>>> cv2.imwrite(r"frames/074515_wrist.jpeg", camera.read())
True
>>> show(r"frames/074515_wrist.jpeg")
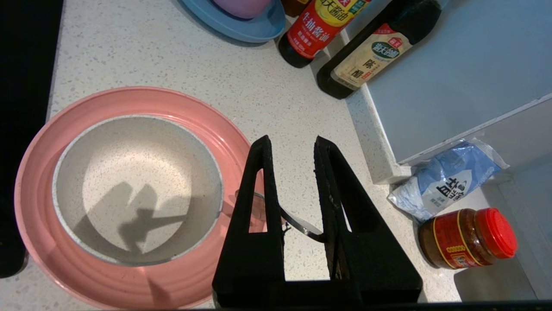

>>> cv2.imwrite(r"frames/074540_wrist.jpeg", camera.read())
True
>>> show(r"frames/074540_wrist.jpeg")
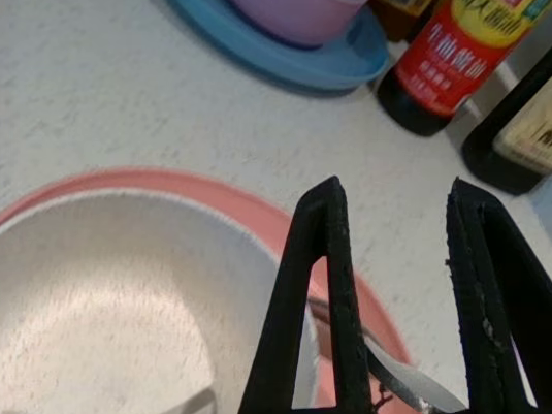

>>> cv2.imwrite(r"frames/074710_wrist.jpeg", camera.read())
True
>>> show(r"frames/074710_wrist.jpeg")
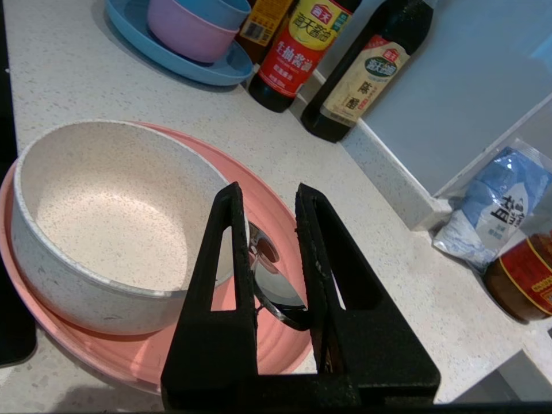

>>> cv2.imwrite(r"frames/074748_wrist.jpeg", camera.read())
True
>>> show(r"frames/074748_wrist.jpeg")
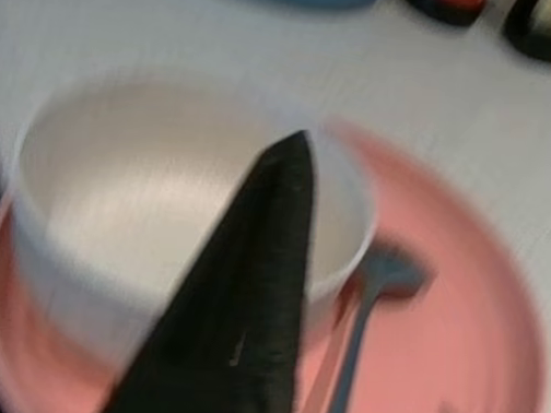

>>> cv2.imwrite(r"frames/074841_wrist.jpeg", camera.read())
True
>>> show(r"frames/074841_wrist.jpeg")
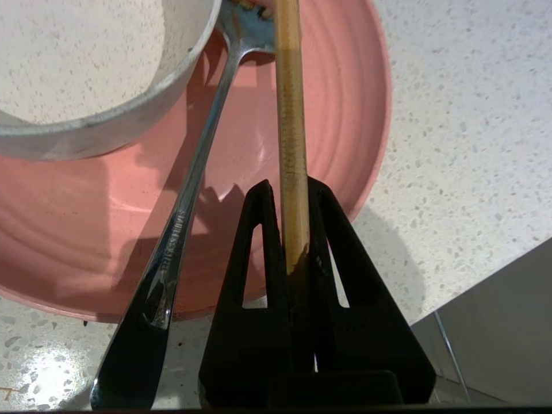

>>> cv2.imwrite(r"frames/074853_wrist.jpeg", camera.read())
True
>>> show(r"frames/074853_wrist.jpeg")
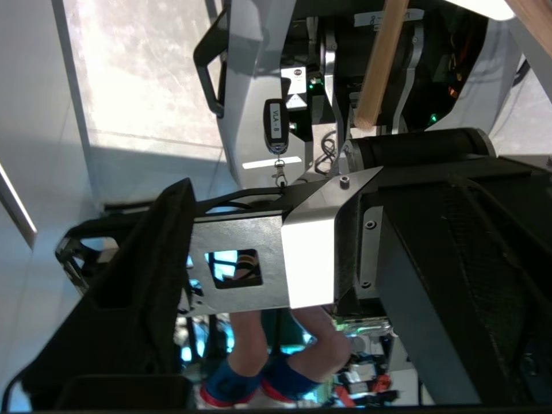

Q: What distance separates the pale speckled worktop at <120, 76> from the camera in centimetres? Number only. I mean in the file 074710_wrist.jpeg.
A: 35.2
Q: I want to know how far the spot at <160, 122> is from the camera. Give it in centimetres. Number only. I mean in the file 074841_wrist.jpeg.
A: 15.8
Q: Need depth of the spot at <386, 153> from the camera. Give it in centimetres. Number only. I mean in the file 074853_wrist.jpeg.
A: 45.0
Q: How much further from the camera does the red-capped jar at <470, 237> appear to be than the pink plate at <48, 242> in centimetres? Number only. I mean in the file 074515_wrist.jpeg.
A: 20.3
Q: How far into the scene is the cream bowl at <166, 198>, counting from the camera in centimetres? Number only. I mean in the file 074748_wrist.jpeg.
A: 28.9
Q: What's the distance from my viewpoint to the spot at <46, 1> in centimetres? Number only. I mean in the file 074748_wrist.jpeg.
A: 39.3
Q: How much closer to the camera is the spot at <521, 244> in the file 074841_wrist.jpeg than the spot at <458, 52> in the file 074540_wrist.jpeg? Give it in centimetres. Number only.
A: 26.0
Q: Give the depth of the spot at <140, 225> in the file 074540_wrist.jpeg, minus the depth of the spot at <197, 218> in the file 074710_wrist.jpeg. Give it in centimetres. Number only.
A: 3.7
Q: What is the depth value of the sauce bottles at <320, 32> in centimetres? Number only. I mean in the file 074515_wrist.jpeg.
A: 41.7
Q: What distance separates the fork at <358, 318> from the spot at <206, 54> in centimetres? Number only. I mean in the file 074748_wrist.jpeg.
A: 18.7
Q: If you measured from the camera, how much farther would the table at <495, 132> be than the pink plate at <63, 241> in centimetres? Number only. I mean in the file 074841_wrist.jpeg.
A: 8.7
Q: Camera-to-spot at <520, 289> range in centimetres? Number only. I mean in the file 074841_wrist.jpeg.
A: 53.6
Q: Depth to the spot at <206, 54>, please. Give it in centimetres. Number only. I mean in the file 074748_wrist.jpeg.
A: 39.7
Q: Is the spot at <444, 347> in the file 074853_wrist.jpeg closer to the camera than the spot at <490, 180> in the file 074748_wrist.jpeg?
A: Yep.
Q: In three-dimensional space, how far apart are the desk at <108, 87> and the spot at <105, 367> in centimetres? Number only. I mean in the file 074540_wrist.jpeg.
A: 17.4
